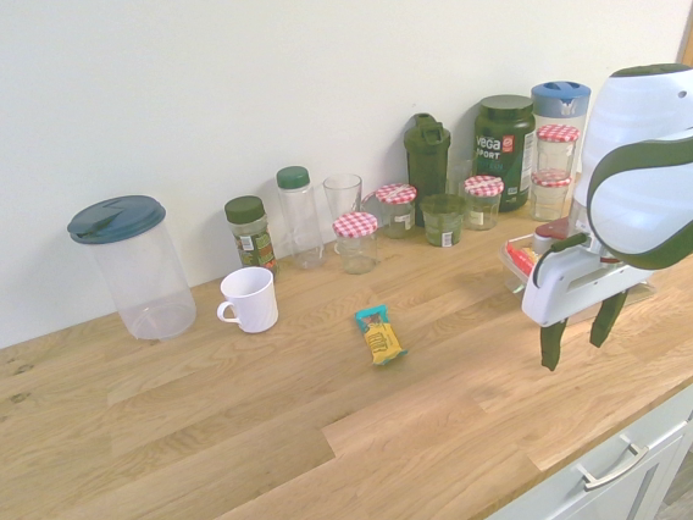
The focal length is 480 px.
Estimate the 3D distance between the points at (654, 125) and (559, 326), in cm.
23.2
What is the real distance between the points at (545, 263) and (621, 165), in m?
0.15
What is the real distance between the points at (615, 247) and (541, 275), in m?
0.12
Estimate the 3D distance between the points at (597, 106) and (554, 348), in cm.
27.5
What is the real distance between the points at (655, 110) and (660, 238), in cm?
14.1
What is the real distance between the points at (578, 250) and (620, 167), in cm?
16.0
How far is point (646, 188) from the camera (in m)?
0.35
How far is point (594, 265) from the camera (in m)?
0.52
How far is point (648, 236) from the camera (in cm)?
35.7
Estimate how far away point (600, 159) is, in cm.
46.1
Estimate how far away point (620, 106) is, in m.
0.43
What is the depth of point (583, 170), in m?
0.49
